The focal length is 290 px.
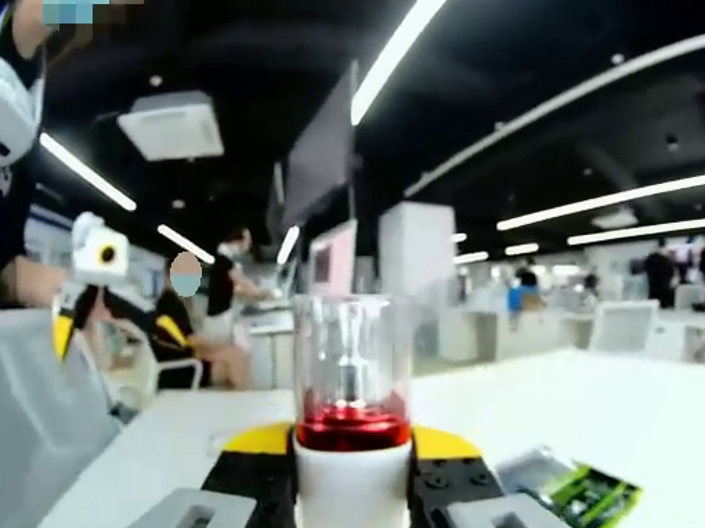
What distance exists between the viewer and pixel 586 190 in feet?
11.565

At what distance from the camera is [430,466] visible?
0.069 metres

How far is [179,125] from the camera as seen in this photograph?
2.230m

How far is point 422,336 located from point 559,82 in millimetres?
3873

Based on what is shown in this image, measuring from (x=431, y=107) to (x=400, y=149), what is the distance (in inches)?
38.78

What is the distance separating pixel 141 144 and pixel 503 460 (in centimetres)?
351.7

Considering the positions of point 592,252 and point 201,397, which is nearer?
point 201,397

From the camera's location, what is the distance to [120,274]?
0.915 ft

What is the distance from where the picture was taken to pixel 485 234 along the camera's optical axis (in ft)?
17.807

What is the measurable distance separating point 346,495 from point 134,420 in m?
0.449

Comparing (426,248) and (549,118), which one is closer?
(549,118)

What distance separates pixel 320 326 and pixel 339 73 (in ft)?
9.274

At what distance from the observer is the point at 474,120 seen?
287.4 centimetres

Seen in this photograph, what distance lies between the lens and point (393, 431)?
0.251 feet

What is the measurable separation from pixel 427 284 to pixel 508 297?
1.852 metres

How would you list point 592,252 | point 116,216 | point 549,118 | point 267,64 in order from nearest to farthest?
1. point 267,64
2. point 549,118
3. point 592,252
4. point 116,216

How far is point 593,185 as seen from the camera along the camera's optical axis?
10.976 feet

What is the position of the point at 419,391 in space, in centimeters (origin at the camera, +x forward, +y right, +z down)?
(53.4, 13.4, 25.3)

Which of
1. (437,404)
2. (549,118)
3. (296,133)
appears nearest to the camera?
(437,404)

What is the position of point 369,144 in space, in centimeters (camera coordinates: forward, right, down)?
(358.7, 21.8, -155.6)

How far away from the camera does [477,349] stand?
3414 mm

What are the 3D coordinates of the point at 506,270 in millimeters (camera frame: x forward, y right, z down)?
(4866, 2818, 65)

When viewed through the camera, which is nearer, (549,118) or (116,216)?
(549,118)
